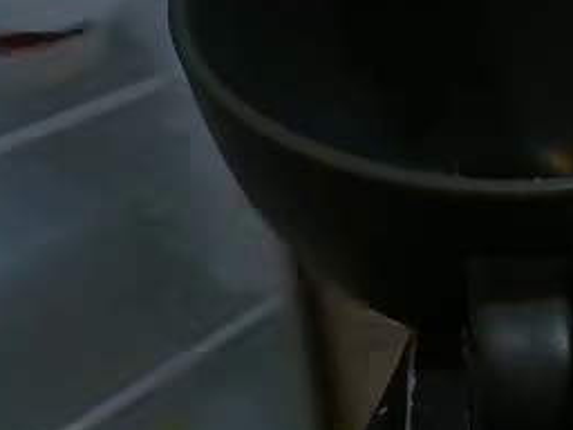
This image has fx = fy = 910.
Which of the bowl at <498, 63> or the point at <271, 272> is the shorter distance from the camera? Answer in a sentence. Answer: In the depth comparison of the bowl at <498, 63> and the point at <271, 272>, the closer one is the bowl at <498, 63>.
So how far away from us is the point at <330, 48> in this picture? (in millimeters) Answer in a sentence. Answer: In camera coordinates, the point at <330, 48> has a depth of 157 mm.
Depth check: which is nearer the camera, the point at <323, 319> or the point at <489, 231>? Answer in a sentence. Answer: Of the point at <489, 231> and the point at <323, 319>, the one nearer the lens is the point at <489, 231>.
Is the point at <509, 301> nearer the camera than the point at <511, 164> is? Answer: Yes.
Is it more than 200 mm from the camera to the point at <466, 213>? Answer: No.
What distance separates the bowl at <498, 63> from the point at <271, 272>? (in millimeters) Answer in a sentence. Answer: The bowl at <498, 63> and the point at <271, 272> sit about 527 mm from each other.
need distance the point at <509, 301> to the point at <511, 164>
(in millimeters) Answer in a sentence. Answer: The Euclidean distance from the point at <509, 301> to the point at <511, 164> measures 89 mm.
